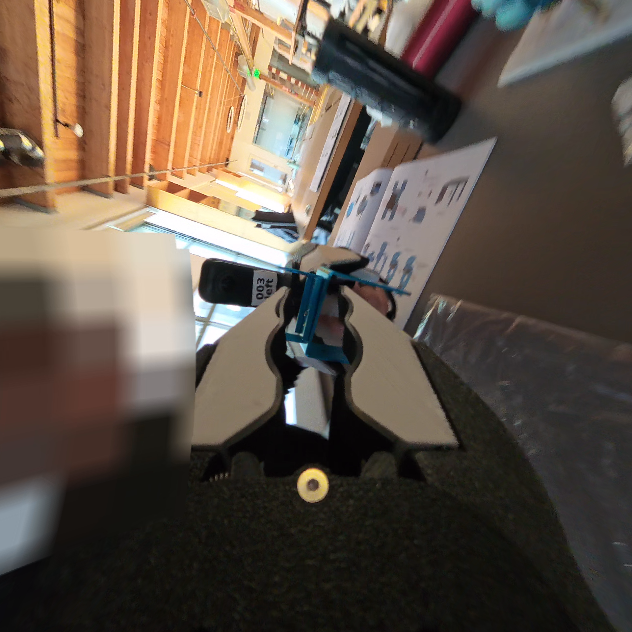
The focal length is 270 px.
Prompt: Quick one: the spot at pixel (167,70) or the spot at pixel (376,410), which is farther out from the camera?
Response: the spot at pixel (167,70)

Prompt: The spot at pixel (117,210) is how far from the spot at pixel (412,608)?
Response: 4.89 m

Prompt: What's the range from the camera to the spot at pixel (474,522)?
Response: 0.05 m

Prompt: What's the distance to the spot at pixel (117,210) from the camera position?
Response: 3.74 m

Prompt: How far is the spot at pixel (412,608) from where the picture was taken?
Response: 0.04 m

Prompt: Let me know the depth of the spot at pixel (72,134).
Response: 3.35 m

